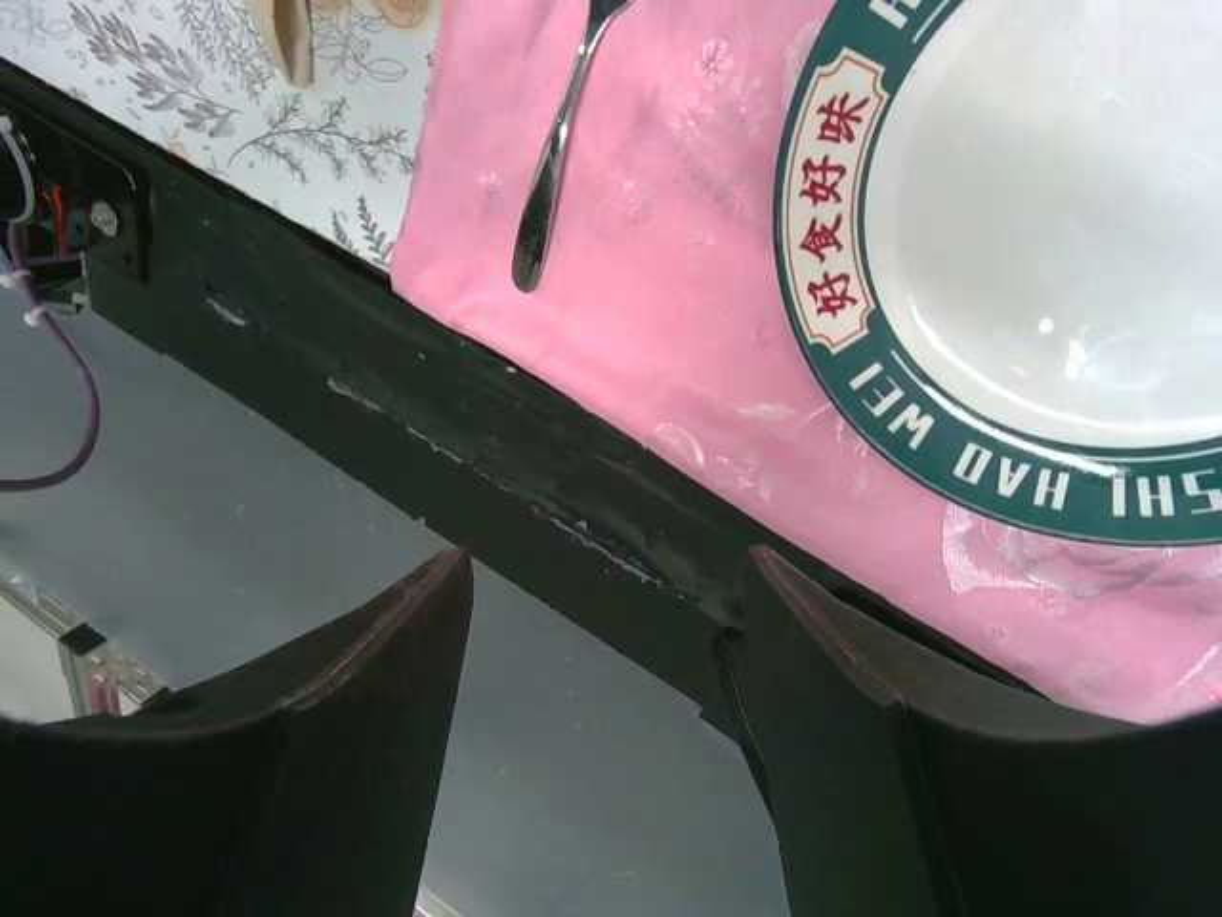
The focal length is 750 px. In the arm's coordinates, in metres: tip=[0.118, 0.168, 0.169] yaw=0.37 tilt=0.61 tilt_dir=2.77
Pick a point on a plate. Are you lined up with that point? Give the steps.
Plate: pixel (999, 172)
Going straight down, the gripper lands at: (804, 347)
Gap right in the image ≈ 0.052 m
Gap up in the image ≈ 0.064 m
Image right, in the arm's axes = (cos(yaw), sin(yaw)) = (cos(0.37), sin(0.37)) = (0.932, 0.362)
Image up, in the arm's axes = (-sin(yaw), cos(yaw)) = (-0.362, 0.932)
Move = gap right × image right + gap up × image up = 0.052 × (0.932, 0.362) + 0.064 × (-0.362, 0.932) = (0.025, 0.078) m
Goal = tip + move = (0.118, 0.168) + (0.025, 0.078) = (0.143, 0.246) m
Distance to move = √(0.025² + 0.078²) = 0.082 m
Lined up (within 0.02 m)? 0.082 ≥ 0.02, so no
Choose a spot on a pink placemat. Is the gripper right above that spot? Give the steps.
Pink placemat: pixel (655, 323)
Going straight down, the gripper lands at: (804, 347)
Gap right in the image ≈ -0.057 m
Gap up in the image ≈ 0.002 m
Image right, in the arm's axes = (cos(yaw), sin(yaw)) = (cos(0.37), sin(0.37)) = (0.932, 0.362)
Image up, in the arm's axes = (-sin(yaw), cos(yaw)) = (-0.362, 0.932)
Move = gap right × image right + gap up × image up = -0.057 × (0.932, 0.362) + 0.002 × (-0.362, 0.932) = (-0.054, -0.019) m
Goal = tip + move = (0.118, 0.168) + (-0.054, -0.019) = (0.064, 0.149) m
Distance to move = √((-0.054)² + (-0.019)²) = 0.057 m
Lined up (within 0.02 m)? 0.057 ≥ 0.02, so no
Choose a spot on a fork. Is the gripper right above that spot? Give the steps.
Fork: pixel (531, 247)
Going straight down, the gripper lands at: (804, 347)
Gap right in the image ≈ -0.113 m
Gap up in the image ≈ 0.027 m
Image right, in the arm's axes = (cos(yaw), sin(yaw)) = (cos(0.37), sin(0.37)) = (0.932, 0.362)
Image up, in the arm's axes = (-sin(yaw), cos(yaw)) = (-0.362, 0.932)
Move = gap right × image right + gap up × image up = -0.113 × (0.932, 0.362) + 0.027 × (-0.362, 0.932) = (-0.115, -0.016) m
Goal = tip + move = (0.118, 0.168) + (-0.115, -0.016) = (0.003, 0.152) m
Distance to move = √((-0.115)² + (-0.016)²) = 0.116 m
Lined up (within 0.02 m)? 0.116 ≥ 0.02, so no
